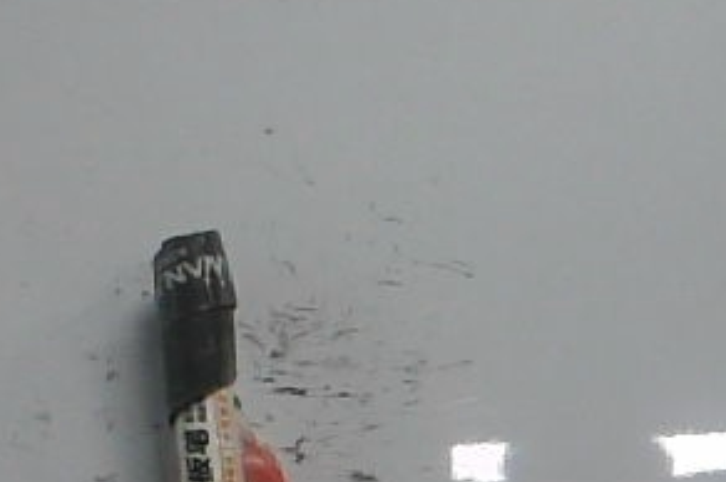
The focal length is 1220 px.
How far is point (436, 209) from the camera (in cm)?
34.2
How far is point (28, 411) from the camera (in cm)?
32.9
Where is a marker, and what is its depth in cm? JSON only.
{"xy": [195, 289], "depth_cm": 30.7}
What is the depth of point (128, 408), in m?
0.330
